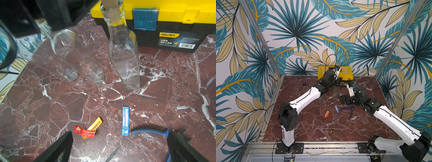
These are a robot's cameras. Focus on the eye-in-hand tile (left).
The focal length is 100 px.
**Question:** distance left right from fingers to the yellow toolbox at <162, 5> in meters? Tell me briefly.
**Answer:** Should be 0.102 m right.

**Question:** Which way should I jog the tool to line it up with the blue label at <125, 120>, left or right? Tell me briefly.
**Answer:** Going by the photo, right.

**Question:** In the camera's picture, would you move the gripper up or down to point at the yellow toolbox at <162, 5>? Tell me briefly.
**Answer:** Up, in the camera frame.

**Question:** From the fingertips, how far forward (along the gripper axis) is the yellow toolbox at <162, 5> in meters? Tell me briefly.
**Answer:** Roughly 0.220 m.

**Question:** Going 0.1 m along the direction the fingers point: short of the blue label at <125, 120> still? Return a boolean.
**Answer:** True

